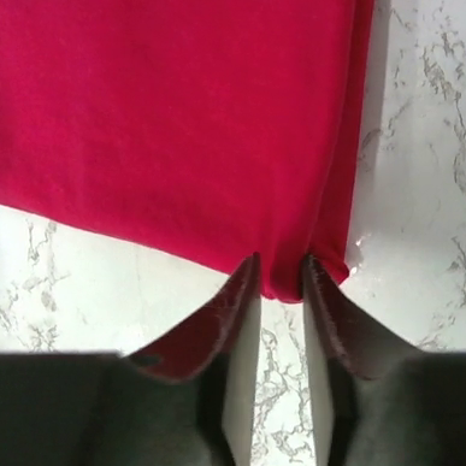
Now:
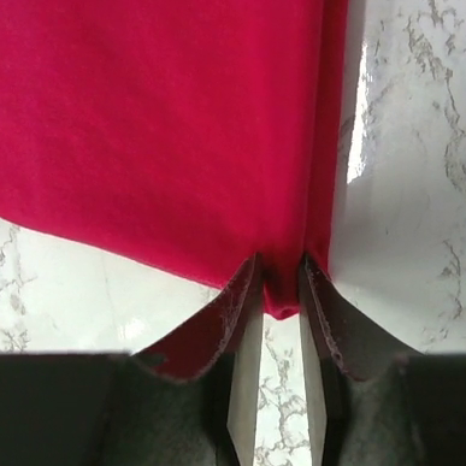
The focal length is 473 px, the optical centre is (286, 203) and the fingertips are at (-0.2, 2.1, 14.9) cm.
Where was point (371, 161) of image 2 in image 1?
[389, 169]
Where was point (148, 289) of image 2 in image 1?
[179, 284]
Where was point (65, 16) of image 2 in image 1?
[116, 34]
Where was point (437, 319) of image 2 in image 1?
[445, 308]
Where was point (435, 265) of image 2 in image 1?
[444, 259]
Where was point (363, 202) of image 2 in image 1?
[382, 204]
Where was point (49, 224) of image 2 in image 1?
[91, 220]
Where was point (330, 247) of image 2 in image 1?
[347, 244]
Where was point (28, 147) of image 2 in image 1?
[75, 150]
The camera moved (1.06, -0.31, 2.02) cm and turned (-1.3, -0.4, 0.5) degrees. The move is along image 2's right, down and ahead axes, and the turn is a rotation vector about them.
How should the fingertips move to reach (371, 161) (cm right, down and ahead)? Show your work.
Match in image 1: (389, 169)
Lens distortion: small
Corrected for the turn = (389, 169) rotated by (1.3, 0.4, -0.5) degrees = (392, 157)
Parallax in x = 392 − 371 = 21 px
Pixels from centre = 392 − 286 = 106 px
Depth = (focal length × move right − pixels from centre × move ahead) ÷ parallax = (473 × 1.06 − 106 × 2.02) ÷ 21 = (501.38 − 214.12) ÷ 21 = 287.26 ÷ 21 = 13.7 cm
Right of the camera = (x − centre x) × depth ÷ focal length = (371 − 286) × 13.7 ÷ 473 = 2.5 cm
Down from the camera = (y − centre y) × depth ÷ focal length = (161 − 203) × 13.7 ÷ 473 = -1.2 cm
Offset = (right, down, depth) − fingertips = (2.5, -1.2, 13.7) − (-0.2, 2.1, 14.9) = (2.7, -3.3, -1.2) cm
Between the fingers? no
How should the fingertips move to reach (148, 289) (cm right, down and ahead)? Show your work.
Match in image 1: (179, 284)
Lens distortion: small
Corrected for the turn = (179, 284) rotated by (1.3, 0.4, -0.5) degrees = (184, 274)
Parallax in x = 184 − 148 = 36 px
Pixels from centre = 184 − 286 = -102 px
Depth = (focal length × move right − pixels from centre × move ahead) ÷ parallax = (473 × 1.06 − (-102) × 2.02) ÷ 36 = (501.38 − (-206.04)) ÷ 36 = 707.42 ÷ 36 = 19.7 cm
Right of the camera = (x − centre x) × depth ÷ focal length = (148 − 286) × 19.7 ÷ 473 = -5.7 cm
Down from the camera = (y − centre y) × depth ÷ focal length = (289 − 203) × 19.7 ÷ 473 = 3.6 cm
Offset = (right, down, depth) − fingertips = (-5.7, 3.6, 19.7) − (-0.2, 2.1, 14.9) = (-5.5, 1.5, 4.8) cm
Between the fingers? no
